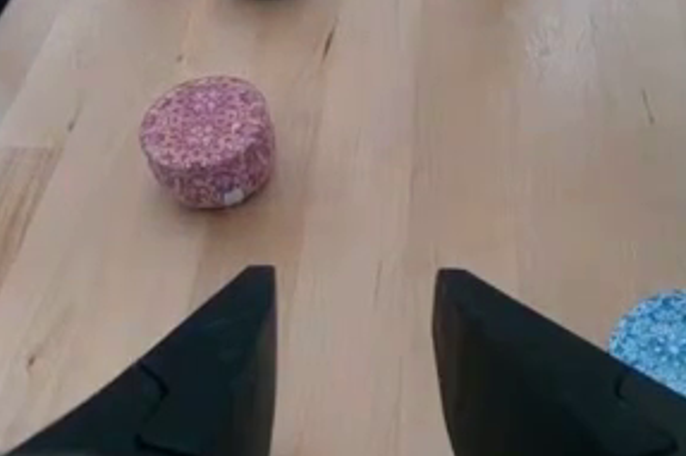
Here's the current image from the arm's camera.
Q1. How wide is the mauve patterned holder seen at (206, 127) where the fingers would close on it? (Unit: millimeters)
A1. 58

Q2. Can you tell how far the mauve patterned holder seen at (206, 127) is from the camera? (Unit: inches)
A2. 14

